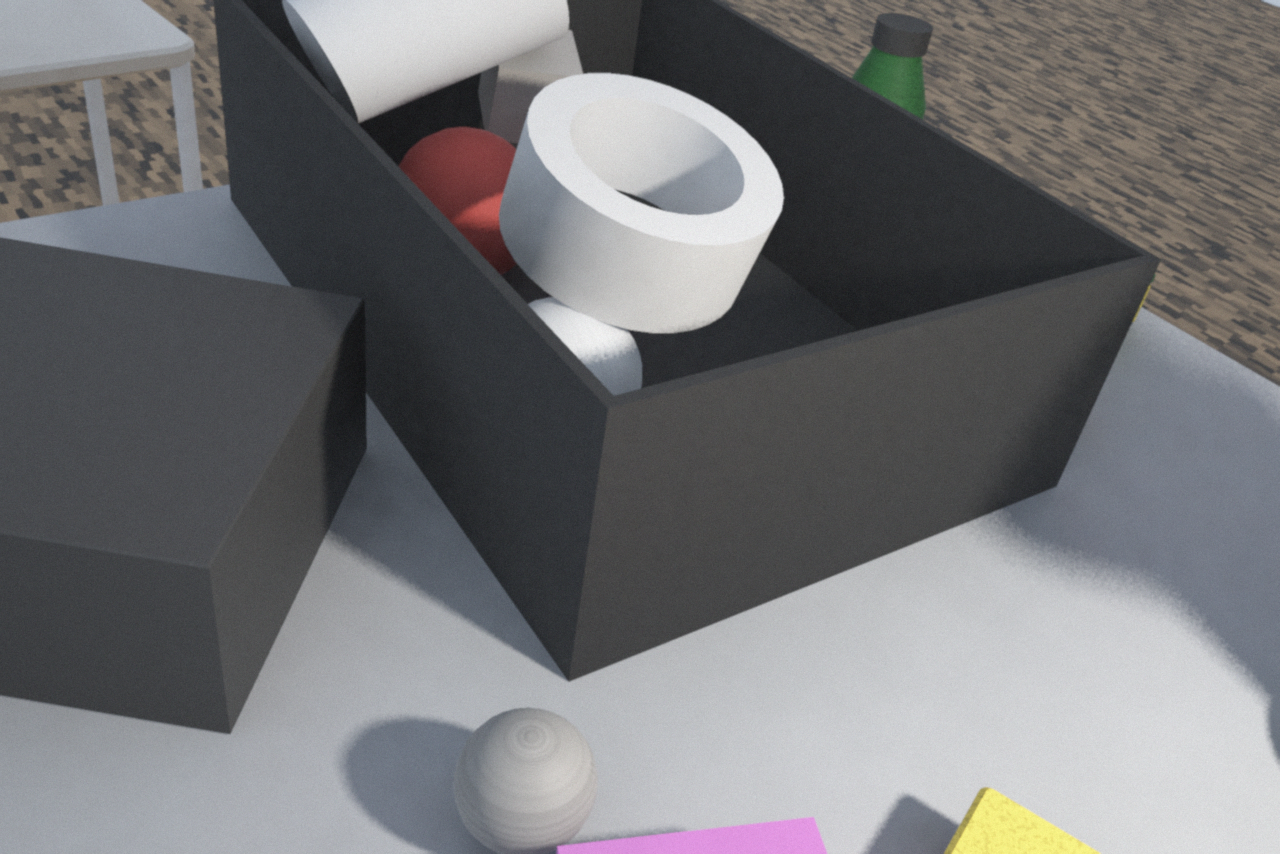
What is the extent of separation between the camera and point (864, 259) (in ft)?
1.962

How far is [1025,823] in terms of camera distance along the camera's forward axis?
352 millimetres

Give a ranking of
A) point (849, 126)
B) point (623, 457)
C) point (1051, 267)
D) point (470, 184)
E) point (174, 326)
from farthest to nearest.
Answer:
point (849, 126) > point (470, 184) > point (1051, 267) > point (174, 326) > point (623, 457)

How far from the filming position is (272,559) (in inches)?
15.05

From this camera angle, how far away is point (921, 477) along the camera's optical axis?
45.8cm

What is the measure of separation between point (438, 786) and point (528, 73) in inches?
13.93

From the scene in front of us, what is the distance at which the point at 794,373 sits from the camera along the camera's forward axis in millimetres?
372

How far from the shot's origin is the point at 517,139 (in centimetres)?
60.0

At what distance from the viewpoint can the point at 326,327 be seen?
425 millimetres

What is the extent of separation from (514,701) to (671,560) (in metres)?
0.072

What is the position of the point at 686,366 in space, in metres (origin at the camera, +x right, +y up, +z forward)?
(0.023, 0.030, 0.567)

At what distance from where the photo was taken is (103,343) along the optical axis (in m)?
0.399

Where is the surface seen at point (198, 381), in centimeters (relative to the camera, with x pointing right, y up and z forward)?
(-14.9, 1.5, 38.9)

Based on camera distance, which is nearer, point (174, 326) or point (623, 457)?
point (623, 457)

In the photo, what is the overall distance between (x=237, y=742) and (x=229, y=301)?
0.529 feet

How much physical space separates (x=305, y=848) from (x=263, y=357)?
16.5 cm

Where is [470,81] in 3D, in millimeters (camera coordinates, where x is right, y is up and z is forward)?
(-99, 202, 676)

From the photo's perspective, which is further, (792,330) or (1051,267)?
(792,330)

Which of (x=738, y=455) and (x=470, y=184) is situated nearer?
(x=738, y=455)

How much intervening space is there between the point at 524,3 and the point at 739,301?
19.1 cm

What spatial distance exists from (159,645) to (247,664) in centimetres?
3.5

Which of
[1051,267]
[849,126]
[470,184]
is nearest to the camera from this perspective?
[1051,267]

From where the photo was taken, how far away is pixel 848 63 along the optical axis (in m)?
3.358
